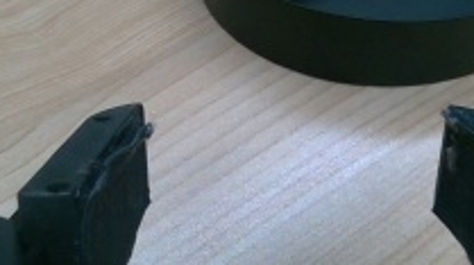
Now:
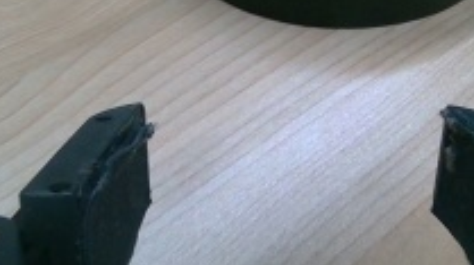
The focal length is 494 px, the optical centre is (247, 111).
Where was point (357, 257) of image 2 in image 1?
out of view
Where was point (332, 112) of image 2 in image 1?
[354, 181]
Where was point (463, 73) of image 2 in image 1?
out of view
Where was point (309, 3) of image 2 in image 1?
[337, 60]
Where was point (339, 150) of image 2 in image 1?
[359, 227]
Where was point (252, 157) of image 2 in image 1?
[267, 228]
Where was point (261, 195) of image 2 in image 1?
out of view
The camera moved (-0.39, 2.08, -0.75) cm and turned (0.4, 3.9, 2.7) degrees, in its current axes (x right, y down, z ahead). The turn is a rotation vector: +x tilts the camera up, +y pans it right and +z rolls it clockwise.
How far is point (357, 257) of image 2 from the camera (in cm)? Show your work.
Same point in image 1: out of view, so can't triangulate
Estimated depth ~ 13.0 cm
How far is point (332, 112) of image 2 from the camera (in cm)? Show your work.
Same point in image 1: (354, 181)
Lens distortion: small
Corrected for the turn = (354, 181) rotated by (-0.4, -3.9, -2.7) degrees = (323, 179)
Disparity in y = 179 - 112 = 67 px
Pixels from centre = 179 - 111 = 68 px
Depth = (focal length * move down - pixels from centre * move ahead) / disparity = (494 * 2.08 - 68 * (-0.75)) / 67 = (1027.52 - (-51)) / 67 = 1078.52 / 67 = 16.1 cm
